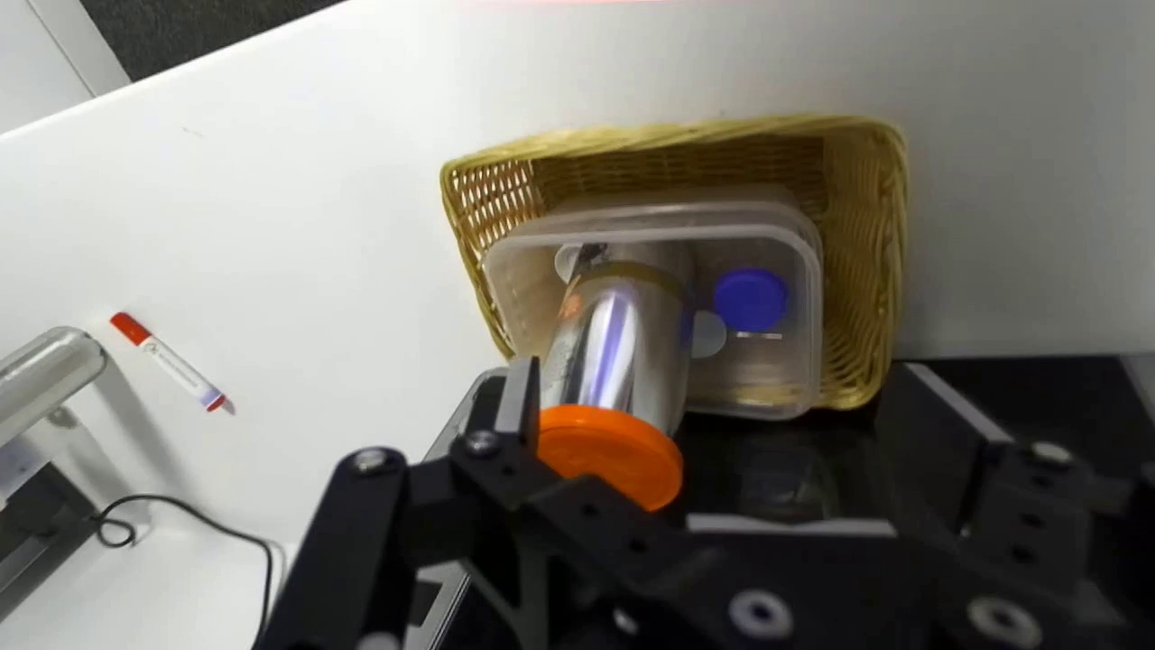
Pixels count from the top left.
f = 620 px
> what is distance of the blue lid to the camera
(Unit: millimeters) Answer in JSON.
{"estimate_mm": 338}
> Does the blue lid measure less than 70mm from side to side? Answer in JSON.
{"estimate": true}
